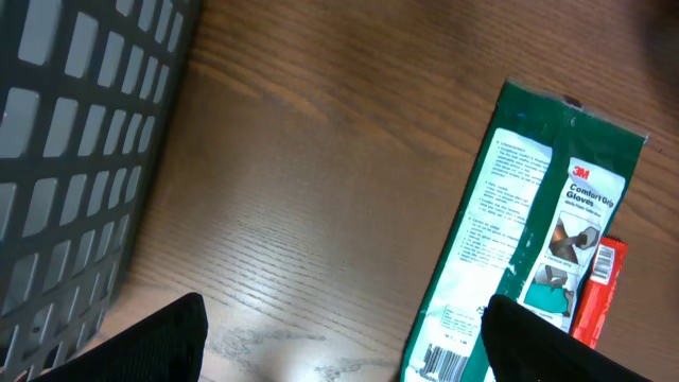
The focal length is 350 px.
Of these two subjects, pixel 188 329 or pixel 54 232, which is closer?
pixel 188 329

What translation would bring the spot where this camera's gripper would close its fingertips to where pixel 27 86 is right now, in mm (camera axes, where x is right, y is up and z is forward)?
(-114, 72, 29)

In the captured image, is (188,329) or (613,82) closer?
(188,329)

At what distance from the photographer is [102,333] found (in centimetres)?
30.1

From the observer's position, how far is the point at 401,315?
12.19 inches

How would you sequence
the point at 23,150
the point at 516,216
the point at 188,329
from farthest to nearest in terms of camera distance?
the point at 516,216 → the point at 23,150 → the point at 188,329

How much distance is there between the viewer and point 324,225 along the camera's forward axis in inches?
11.80

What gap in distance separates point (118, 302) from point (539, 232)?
0.369 m

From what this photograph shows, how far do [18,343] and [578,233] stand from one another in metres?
0.384

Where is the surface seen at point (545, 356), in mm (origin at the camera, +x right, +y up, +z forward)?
(40, -33, 67)

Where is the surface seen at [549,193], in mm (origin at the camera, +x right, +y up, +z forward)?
(175, -2, 290)

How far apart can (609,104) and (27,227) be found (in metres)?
0.411

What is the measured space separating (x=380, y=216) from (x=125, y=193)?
0.193 m

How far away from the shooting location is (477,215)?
294 millimetres

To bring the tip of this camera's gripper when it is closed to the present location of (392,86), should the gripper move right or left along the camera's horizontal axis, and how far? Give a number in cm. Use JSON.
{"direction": "right", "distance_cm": 4.3}

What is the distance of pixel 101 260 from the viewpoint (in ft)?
0.744

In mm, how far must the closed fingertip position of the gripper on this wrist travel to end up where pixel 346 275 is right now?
213

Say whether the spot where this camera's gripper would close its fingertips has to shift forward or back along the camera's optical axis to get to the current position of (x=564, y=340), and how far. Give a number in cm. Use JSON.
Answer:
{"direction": "back", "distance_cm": 2.8}

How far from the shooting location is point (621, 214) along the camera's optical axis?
0.309 meters

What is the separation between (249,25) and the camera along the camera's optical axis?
0.282m

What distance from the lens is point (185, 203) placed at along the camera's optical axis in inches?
11.54

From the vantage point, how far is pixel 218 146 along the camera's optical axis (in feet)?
0.951

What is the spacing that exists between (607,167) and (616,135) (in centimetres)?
3.0

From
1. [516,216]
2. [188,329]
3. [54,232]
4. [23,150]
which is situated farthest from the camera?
[516,216]

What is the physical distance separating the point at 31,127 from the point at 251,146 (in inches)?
6.52

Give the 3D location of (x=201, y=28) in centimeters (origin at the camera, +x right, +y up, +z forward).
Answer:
(-11.6, 13.4, 28.1)

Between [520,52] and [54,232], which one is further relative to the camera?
[520,52]
